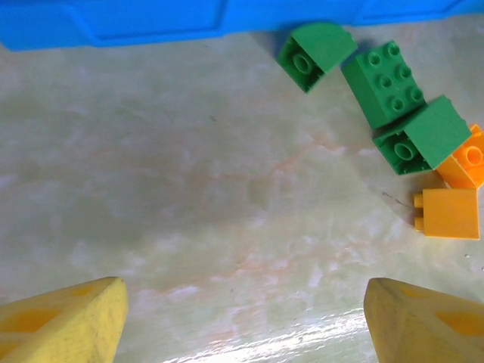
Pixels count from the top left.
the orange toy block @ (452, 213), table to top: 30 mm.
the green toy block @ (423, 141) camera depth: 177 mm.
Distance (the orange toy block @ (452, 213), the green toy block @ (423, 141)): 51 mm.
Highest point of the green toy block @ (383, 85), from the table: 25 mm.
